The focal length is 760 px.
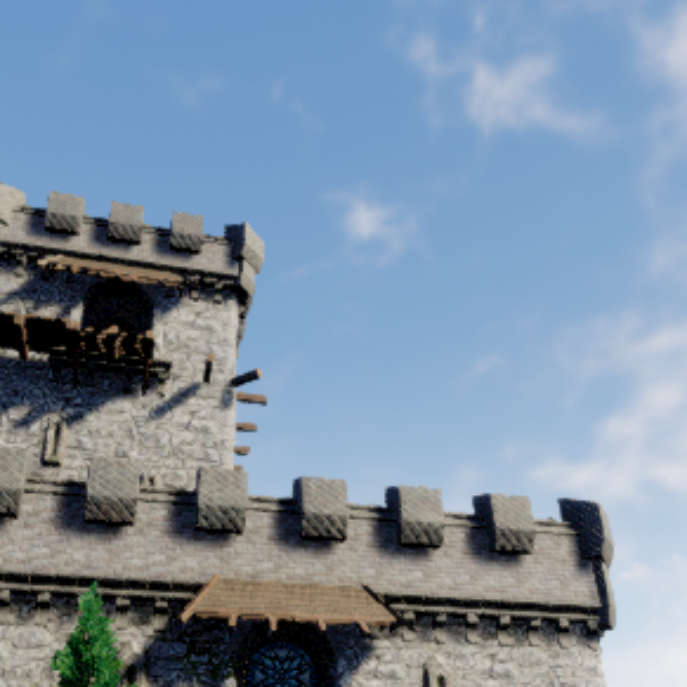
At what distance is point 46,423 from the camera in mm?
27454

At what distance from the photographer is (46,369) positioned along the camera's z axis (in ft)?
94.7

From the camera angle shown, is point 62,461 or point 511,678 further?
point 62,461

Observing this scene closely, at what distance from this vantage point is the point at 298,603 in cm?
1938

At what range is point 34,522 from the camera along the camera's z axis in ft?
63.2

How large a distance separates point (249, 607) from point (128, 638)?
3.26m

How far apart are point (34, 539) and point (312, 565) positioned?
7594 mm

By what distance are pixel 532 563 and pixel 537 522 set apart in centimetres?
147

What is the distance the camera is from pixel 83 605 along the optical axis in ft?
49.3

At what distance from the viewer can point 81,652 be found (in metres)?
14.6

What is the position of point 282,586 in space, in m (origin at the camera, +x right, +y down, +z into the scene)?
(-1.69, 6.74, 19.94)

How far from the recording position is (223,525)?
20377 millimetres

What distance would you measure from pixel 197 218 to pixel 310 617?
20.5 m

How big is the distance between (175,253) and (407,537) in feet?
57.6

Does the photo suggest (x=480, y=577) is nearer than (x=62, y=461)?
Yes

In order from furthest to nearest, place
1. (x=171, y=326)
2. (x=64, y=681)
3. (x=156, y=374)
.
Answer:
(x=171, y=326)
(x=156, y=374)
(x=64, y=681)

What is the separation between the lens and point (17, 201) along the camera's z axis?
32940mm

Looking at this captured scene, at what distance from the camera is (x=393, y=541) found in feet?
71.8

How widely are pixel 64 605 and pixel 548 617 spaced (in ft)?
45.8

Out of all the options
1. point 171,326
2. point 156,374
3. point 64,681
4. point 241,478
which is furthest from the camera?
point 171,326

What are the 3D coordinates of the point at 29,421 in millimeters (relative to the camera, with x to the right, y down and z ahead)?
(-11581, 2946, 27337)

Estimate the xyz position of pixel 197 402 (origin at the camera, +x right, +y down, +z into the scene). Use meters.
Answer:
(-5.81, 2.47, 29.82)
